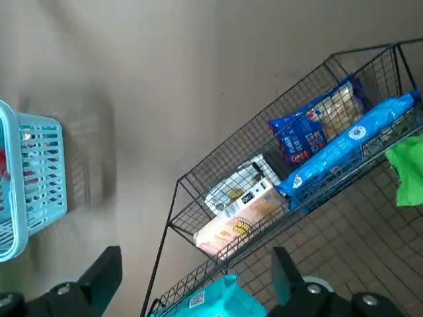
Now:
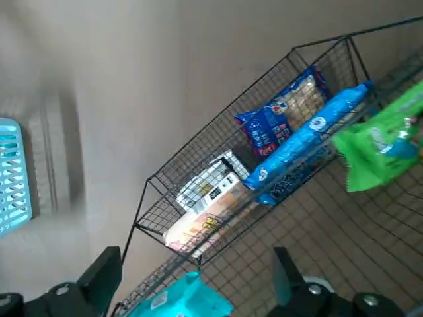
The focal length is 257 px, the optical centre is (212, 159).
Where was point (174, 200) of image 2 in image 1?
[203, 202]
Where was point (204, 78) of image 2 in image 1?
[238, 83]
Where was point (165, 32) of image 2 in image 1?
[202, 37]
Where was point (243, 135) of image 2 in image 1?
[275, 141]
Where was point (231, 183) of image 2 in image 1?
[265, 188]
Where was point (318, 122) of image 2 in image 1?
[358, 132]
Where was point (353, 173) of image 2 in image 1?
[404, 186]
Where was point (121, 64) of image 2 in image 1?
[157, 68]
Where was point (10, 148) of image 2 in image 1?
[51, 146]
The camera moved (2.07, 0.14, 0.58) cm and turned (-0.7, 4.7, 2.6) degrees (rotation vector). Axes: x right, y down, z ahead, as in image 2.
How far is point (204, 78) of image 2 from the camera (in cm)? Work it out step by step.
Same point in image 1: (238, 83)
Lens distortion: small
With the camera's turn undone = (238, 83) rotated by (0.7, -4.7, -2.6) degrees = (213, 79)
Disparity in x = 213 - 204 = 9 px, too small to triangulate
Estimated depth: about 56.6 cm
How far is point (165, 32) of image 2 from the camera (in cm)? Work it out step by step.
Same point in image 1: (202, 37)
Lens distortion: small
With the camera's turn undone = (202, 37) rotated by (0.7, -4.7, -2.6) degrees = (175, 33)
Disparity in x = 175 - 165 = 10 px
Pixels from centre = 175 - 212 = -37 px
Depth = (focal length * move right - pixels from centre * move ahead) / disparity = (257 * 2.07 - (-37) * 0.58) / 10 = (531.99 - (-21.46)) / 10 = 553.45 / 10 = 55.3 cm
